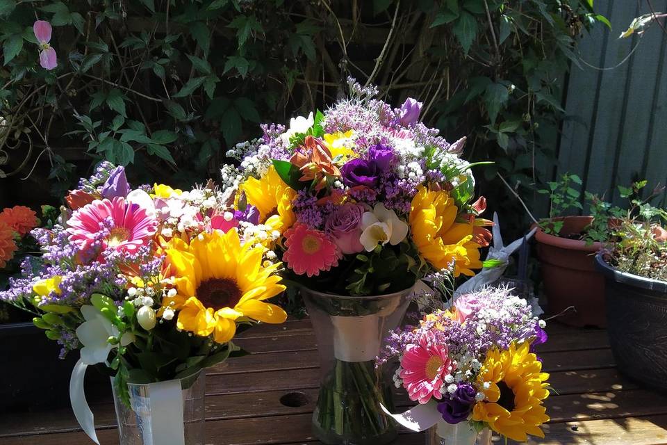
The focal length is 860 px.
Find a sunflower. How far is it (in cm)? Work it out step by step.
Pixel: (219, 284)
Edges: (167, 265), (286, 315)
Apparent span = √((286 − 167)² + (315 − 265)²) = 129 px
True span ≈ 13.4 cm
Depth = focal length × true span / apparent span = 860 × 13.4 / 129 = 89.3 cm
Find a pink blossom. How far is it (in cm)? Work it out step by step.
Pixel: (425, 368)
Edges: (420, 402), (430, 332)
Apparent span = √((430 − 420)² + (402 − 332)²) = 71 px
True span ≈ 8.2 cm
Depth = focal length × true span / apparent span = 860 × 8.2 / 71 = 99.3 cm
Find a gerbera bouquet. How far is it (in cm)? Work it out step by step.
Pixel: (362, 196)
Edges: (224, 167), (489, 233)
Apparent span = √((489 − 224)² + (233 − 167)²) = 273 px
True span ≈ 32.3 cm
Depth = focal length × true span / apparent span = 860 × 32.3 / 273 = 101.8 cm
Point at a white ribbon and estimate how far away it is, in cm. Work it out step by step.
Pixel: (417, 416)
Edges: (382, 410), (442, 415)
Apparent span = √((442 − 382)² + (415 − 410)²) = 60 px
True span ≈ 7.0 cm
Depth = focal length × true span / apparent span = 860 × 7.0 / 60 = 100.3 cm
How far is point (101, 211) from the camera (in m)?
0.896
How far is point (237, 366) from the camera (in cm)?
145.4
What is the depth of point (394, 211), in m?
1.015
